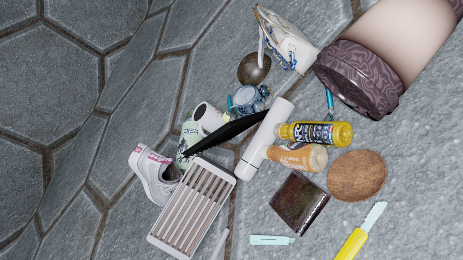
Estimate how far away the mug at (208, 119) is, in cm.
102.3
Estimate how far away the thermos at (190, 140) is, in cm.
106.5
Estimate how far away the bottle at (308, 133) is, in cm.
72.8
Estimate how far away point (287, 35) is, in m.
0.806
